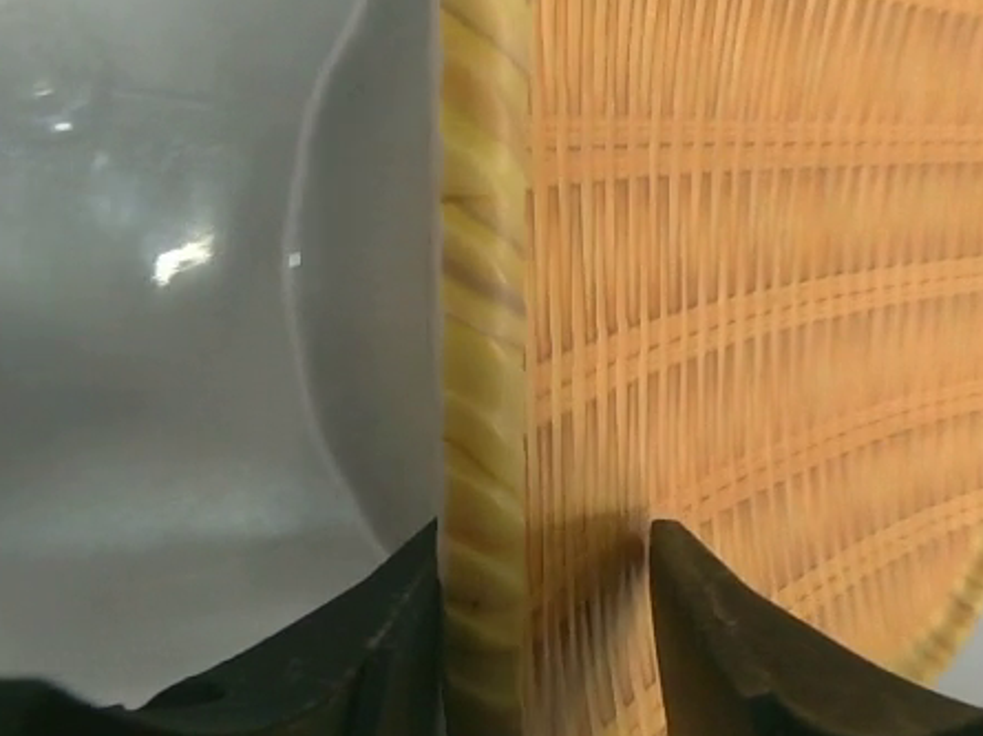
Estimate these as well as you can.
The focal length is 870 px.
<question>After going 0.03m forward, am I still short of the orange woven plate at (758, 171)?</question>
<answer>Yes.</answer>
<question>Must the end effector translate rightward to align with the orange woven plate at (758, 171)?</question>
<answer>Yes.</answer>
